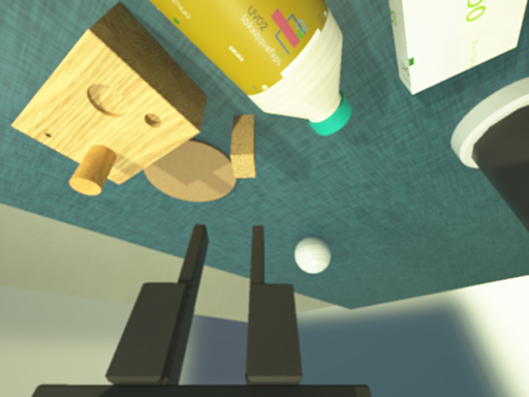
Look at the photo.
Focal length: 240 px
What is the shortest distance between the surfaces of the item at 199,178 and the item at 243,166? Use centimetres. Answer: 2.3 centimetres.
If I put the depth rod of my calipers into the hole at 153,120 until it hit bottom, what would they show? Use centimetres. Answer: 0.7 centimetres.
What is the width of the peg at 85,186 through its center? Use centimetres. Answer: 1.8 centimetres.
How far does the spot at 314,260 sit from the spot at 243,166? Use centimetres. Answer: 22.7 centimetres.
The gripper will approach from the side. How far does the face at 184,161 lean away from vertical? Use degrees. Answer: 90 degrees.
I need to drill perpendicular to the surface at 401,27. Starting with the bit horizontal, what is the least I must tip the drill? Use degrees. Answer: 1 degree.
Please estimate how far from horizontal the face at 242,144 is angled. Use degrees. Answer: 90 degrees.
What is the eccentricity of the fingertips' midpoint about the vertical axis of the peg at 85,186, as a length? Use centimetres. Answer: 10.0 centimetres.
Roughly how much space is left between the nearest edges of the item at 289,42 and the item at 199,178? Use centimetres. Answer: 8.2 centimetres.
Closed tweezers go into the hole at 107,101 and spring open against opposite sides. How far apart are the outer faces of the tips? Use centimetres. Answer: 2.2 centimetres.
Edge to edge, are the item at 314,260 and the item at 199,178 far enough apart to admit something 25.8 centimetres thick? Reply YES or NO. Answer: NO.
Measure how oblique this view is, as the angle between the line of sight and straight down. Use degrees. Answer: 53 degrees.
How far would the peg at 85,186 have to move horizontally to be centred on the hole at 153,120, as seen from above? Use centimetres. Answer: 5.4 centimetres.
